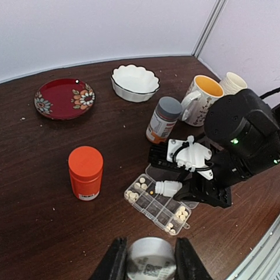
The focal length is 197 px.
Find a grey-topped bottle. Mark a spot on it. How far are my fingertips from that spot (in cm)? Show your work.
Where the fingertips would meet: at (150, 247), depth ~ 9.3 cm
Grey-topped bottle: at (162, 119), depth ~ 40.0 cm
Ahead = object depth - fingertip depth = 40.0 - 9.3 = 30.7 cm
Right of the fingertips ~ 2.7 cm
Down from the fingertips ~ -10.7 cm
Straight-line distance = sqrt(ahead**2 + right**2 + down**2) = sqrt(30.7**2 + 2.7**2 + (-10.7)**2) = 32.6 cm
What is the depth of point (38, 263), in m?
0.251
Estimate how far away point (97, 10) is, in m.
0.480
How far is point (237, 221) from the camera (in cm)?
40.0
